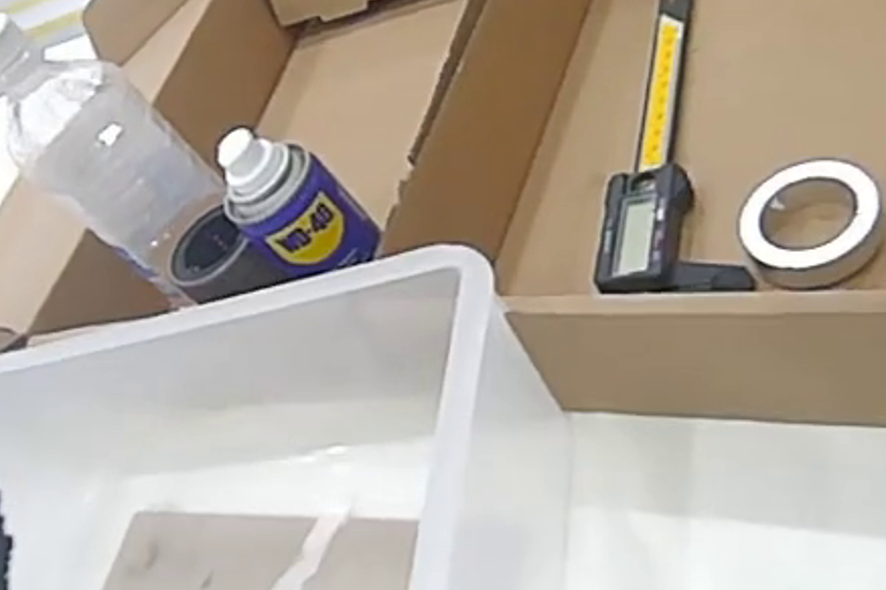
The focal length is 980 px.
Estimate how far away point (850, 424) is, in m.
0.309
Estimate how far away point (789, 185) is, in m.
0.368
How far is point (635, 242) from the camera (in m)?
0.382
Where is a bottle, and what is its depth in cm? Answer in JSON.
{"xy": [86, 132], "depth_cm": 43.5}
